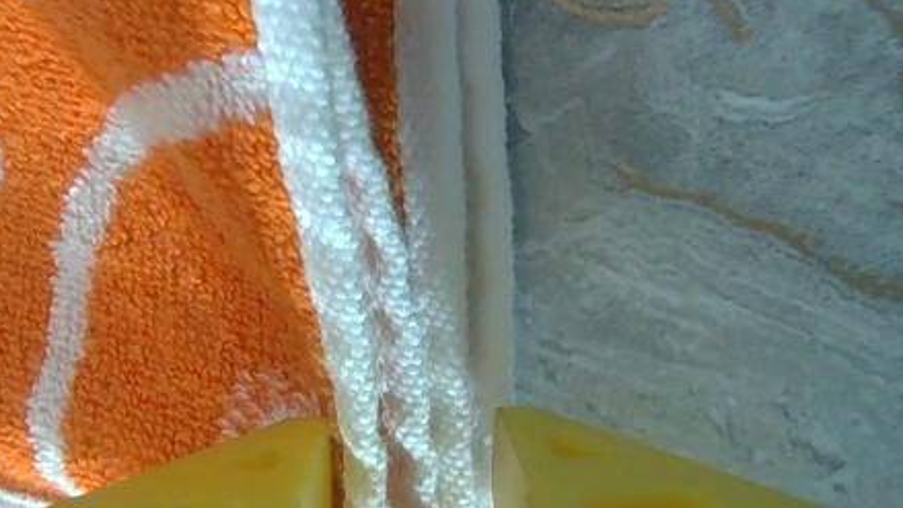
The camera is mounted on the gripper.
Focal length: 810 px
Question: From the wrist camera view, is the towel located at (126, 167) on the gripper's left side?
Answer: yes

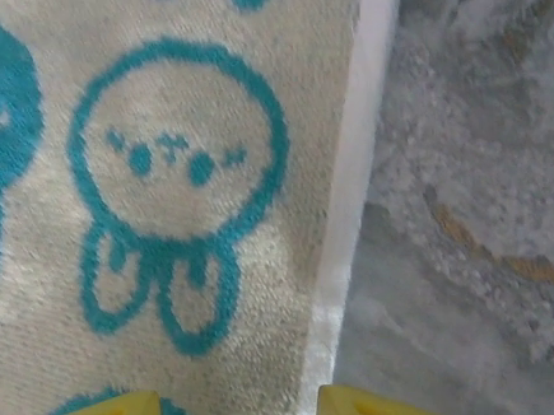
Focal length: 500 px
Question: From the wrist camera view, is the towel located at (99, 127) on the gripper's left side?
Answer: yes

